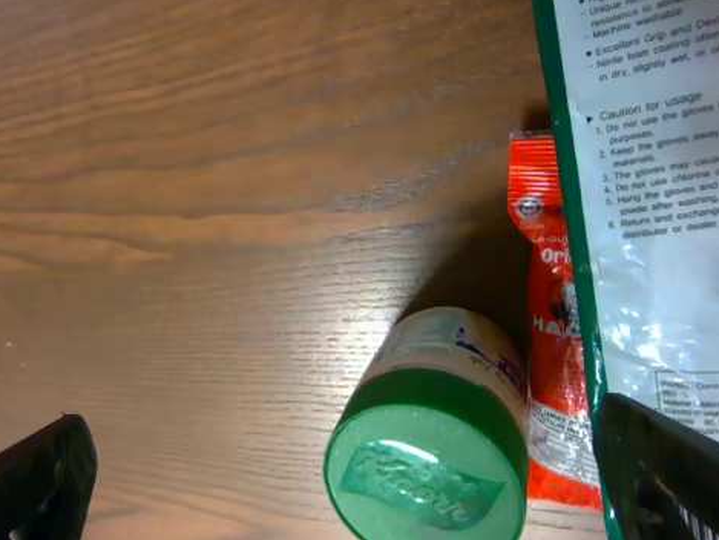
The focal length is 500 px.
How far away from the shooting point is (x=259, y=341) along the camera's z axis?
0.266 metres

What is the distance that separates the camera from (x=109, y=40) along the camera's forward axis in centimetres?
24.1

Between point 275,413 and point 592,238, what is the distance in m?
0.191

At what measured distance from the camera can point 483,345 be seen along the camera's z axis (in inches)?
7.55

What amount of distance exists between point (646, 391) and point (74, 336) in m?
0.313

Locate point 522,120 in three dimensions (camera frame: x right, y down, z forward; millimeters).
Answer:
(63, -58, 196)

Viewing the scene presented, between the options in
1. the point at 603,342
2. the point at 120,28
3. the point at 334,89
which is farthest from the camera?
the point at 120,28

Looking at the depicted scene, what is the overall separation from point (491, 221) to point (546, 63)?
71mm

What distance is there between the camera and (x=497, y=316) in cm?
22.3

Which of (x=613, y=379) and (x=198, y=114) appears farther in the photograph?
(x=198, y=114)

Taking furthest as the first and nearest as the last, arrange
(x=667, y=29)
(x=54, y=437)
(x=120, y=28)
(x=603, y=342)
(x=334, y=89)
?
(x=120, y=28) → (x=334, y=89) → (x=603, y=342) → (x=667, y=29) → (x=54, y=437)

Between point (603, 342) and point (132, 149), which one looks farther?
point (132, 149)

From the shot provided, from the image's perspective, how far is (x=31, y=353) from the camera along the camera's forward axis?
329 millimetres

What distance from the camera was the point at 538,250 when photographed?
7.36 inches

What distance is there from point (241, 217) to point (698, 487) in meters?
0.214

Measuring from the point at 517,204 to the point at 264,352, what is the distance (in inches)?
5.95

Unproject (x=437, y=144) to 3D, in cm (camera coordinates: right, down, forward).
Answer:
(3.2, -5.2, 20.9)

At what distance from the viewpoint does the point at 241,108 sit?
0.755 ft

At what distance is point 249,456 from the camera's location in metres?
0.293

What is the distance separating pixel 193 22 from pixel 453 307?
0.578ft

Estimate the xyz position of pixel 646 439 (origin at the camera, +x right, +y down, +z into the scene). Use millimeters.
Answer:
(46, 27, 82)

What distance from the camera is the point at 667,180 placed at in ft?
0.490

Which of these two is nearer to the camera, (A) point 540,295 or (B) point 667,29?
(B) point 667,29
